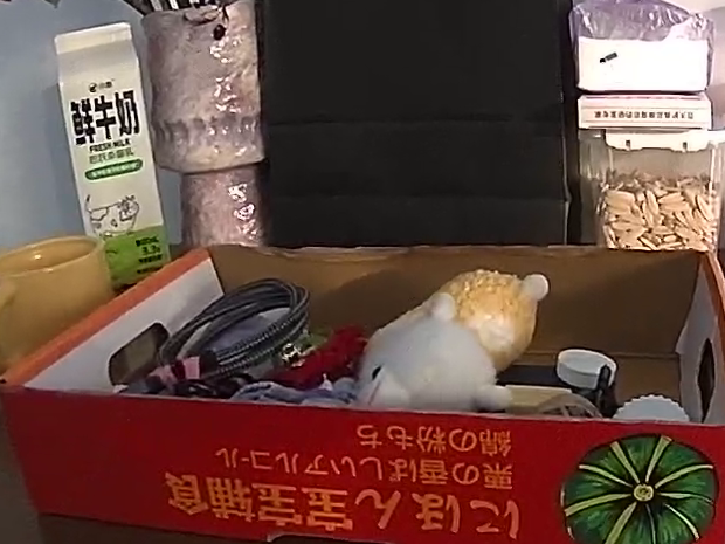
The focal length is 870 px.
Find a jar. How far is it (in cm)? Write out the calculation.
Pixel: (648, 185)
Edge pixels: (582, 190), (722, 190)
Size in pixels = 722 − 582 = 140 px
Real size ≈ 11.0 cm
Distance from the camera = focal length × real size / size in pixels = 870 × 11.0 / 140 = 68.4 cm
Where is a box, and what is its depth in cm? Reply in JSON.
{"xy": [531, 491], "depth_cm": 32.6}
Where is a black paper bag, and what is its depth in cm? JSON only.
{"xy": [414, 59], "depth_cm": 66.2}
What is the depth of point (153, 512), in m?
0.379
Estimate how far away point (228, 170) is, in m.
0.745
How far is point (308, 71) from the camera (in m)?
0.691
